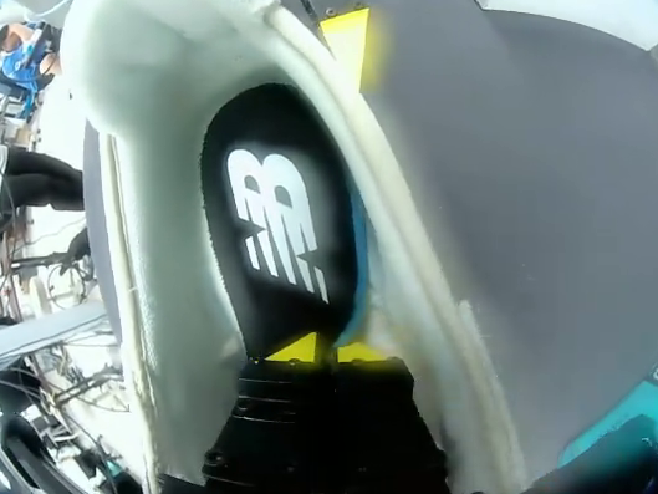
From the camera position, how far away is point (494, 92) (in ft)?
0.333

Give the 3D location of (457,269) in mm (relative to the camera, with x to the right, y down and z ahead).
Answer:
(62, 11, 117)

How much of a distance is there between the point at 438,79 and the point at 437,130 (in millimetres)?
30

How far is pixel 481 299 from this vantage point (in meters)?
0.116

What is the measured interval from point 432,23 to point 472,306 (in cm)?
16.1

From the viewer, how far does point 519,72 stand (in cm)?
9.6

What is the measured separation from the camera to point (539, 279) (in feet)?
0.356

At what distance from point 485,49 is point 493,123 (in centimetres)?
5.1

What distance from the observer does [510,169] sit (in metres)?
0.106

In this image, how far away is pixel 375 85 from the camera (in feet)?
0.373

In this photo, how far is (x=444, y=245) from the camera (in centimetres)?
11.7

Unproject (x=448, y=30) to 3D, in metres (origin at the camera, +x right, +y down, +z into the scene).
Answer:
(0.069, -0.123, 0.101)

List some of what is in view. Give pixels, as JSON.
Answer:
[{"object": "insole", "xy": [276, 219]}]

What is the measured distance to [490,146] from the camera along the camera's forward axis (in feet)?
0.350

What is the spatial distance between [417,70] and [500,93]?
0.158 feet
